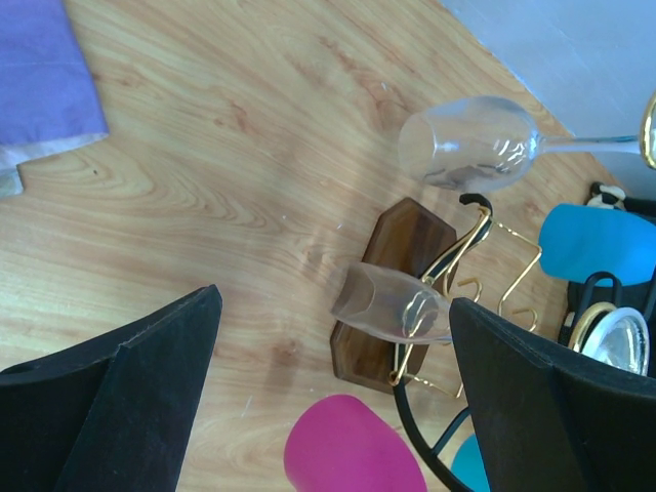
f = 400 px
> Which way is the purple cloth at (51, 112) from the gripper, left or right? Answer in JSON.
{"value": "left"}
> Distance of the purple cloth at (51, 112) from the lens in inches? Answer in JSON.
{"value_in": 10.2}
